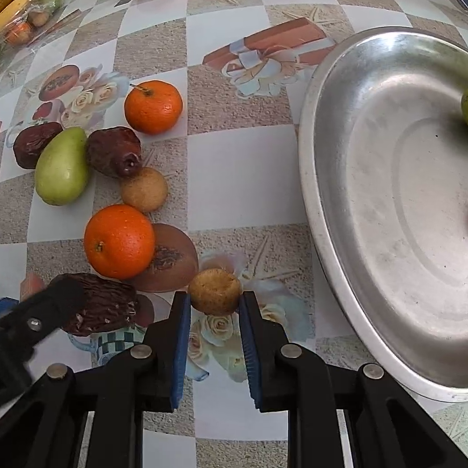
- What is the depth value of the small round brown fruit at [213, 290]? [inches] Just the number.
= 4.8
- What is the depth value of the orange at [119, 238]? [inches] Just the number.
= 4.9
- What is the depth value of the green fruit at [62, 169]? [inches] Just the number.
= 5.7
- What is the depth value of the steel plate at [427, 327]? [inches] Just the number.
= 4.3
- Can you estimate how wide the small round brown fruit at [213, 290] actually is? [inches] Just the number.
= 0.9
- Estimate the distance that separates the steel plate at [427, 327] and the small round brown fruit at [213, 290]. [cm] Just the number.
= 12.1
